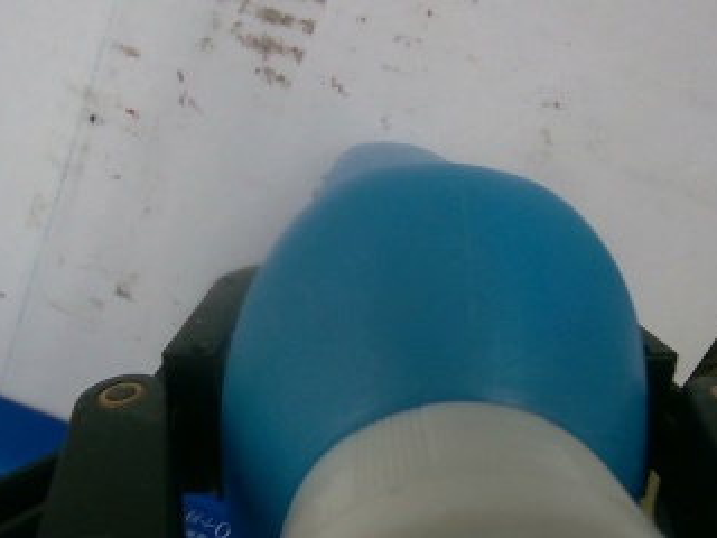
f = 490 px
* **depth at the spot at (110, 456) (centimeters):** 5.9
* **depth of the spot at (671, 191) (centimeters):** 20.9
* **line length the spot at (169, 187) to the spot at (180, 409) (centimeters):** 15.1
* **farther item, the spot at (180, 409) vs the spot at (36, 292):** spot at (36, 292)
